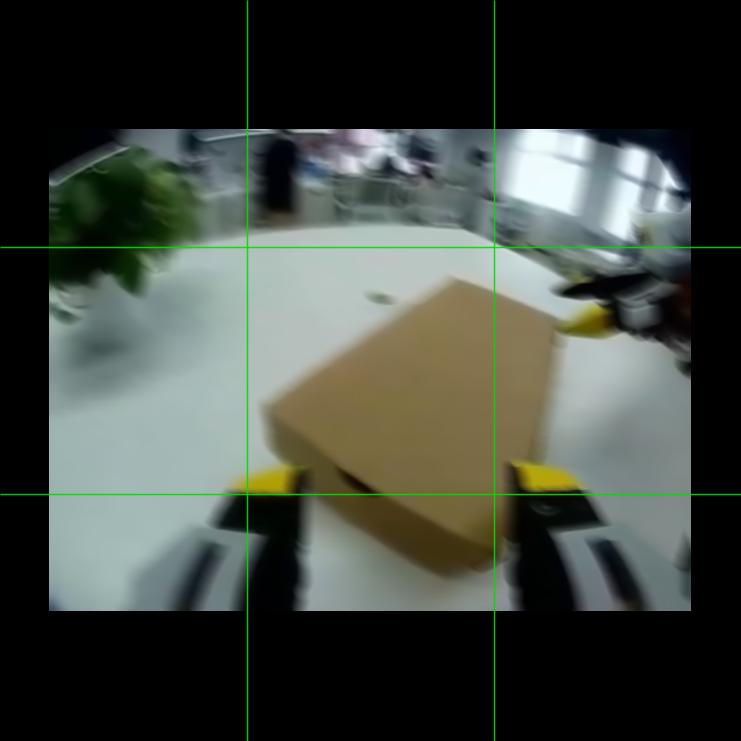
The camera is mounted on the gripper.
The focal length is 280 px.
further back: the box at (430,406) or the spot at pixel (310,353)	the spot at pixel (310,353)
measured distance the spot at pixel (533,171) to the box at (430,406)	5704 mm
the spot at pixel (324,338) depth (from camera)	380 mm
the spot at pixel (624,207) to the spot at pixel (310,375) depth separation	2207 mm
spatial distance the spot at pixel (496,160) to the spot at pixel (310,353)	6102 mm
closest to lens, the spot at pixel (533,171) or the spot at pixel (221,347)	the spot at pixel (221,347)
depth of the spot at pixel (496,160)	4071 mm
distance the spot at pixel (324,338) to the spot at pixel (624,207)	4966 mm
